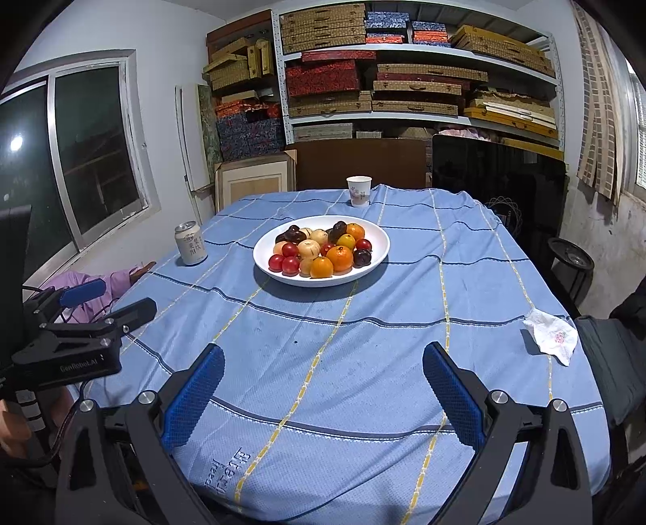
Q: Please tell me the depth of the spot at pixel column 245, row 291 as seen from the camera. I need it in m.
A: approximately 0.421 metres
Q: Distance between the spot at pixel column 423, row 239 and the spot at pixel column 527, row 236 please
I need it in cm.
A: approximately 131.9 centimetres
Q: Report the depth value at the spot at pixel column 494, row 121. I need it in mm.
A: approximately 1008 millimetres
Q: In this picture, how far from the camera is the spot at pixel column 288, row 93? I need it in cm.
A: approximately 128.0 centimetres
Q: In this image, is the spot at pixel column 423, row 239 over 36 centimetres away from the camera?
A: yes
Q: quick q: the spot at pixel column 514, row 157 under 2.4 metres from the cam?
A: yes
